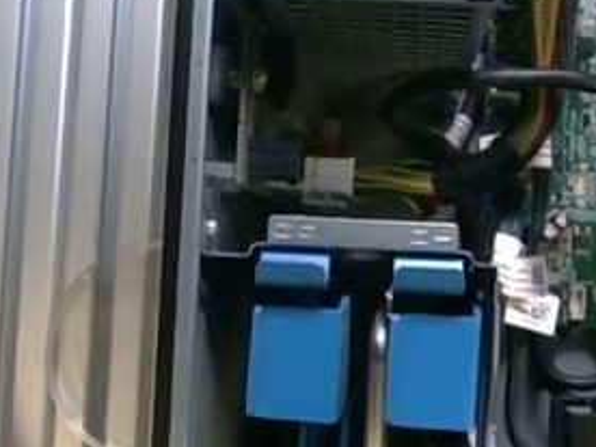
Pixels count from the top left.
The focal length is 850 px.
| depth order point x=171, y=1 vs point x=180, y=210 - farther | Point x=171, y=1. |
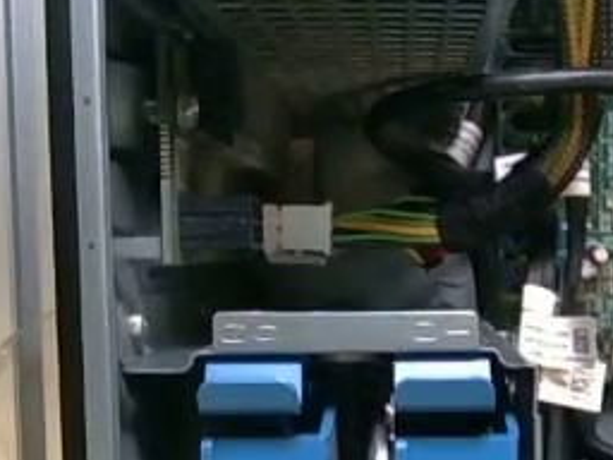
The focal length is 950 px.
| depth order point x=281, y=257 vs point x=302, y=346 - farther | Point x=281, y=257. |
